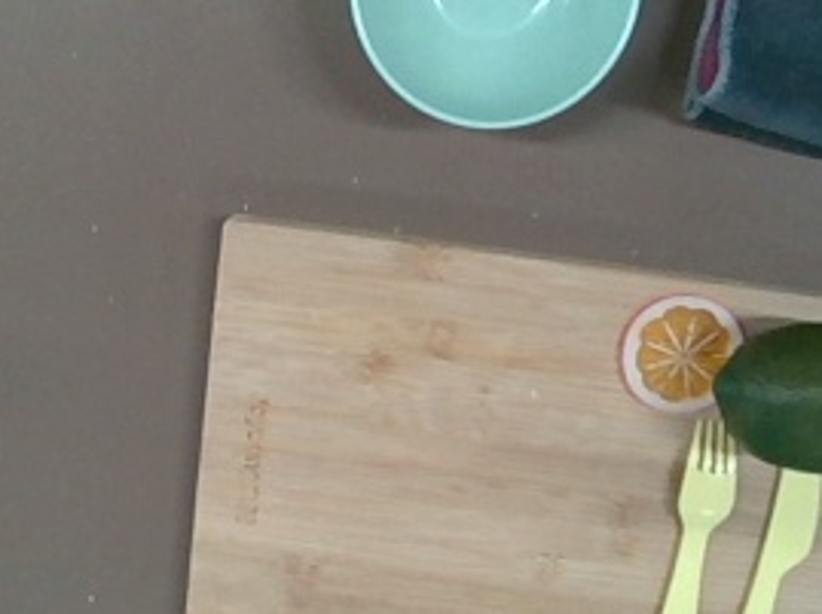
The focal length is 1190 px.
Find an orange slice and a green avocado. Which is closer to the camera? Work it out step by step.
Orange slice: at (682, 337), depth ≈ 55.5 cm
Green avocado: at (820, 398), depth ≈ 50.0 cm
Depths: 50.0 < 55.5
Answer: green avocado
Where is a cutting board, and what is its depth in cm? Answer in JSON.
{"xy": [432, 514], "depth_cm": 59.1}
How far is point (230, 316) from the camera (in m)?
0.574
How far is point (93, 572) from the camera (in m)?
0.630
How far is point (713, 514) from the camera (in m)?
0.570
